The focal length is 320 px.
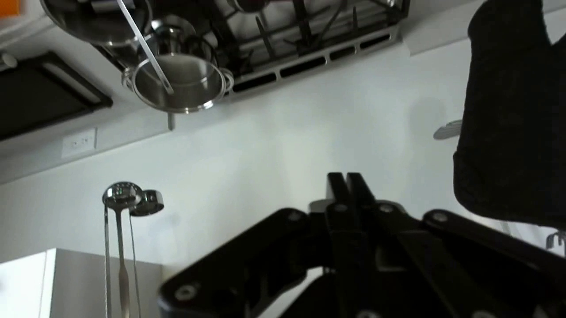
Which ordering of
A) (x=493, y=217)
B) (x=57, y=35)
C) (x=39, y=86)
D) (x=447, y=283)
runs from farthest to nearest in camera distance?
1. (x=39, y=86)
2. (x=57, y=35)
3. (x=493, y=217)
4. (x=447, y=283)

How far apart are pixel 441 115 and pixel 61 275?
0.928 m

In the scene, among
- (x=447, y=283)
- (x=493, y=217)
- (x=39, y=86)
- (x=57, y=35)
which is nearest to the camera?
(x=447, y=283)

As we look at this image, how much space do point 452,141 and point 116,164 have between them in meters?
0.991

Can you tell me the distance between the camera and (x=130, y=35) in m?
0.638

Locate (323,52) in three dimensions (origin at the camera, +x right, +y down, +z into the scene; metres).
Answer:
(0.108, -0.296, 0.888)

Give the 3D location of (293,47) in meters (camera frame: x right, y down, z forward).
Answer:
(0.027, -0.310, 0.891)

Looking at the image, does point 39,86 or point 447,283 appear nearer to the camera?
point 447,283

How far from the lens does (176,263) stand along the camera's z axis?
2.991 ft

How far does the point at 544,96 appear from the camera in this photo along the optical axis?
1.440ft

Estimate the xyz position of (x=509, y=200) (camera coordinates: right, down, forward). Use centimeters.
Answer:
(30.8, 5.6, 44.4)

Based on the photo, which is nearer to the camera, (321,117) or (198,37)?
(198,37)

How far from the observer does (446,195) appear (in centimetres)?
79.5

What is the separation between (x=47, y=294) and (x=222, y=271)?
2.189ft

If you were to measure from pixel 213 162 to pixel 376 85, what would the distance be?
0.521m

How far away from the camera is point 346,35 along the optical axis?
89.0cm

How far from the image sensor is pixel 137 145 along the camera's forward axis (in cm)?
104.3

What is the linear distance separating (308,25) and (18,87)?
760 millimetres

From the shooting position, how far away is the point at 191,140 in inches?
39.55

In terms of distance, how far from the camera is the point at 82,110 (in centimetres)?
96.6

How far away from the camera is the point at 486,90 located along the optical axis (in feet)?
1.577

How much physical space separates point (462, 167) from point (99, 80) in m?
0.894
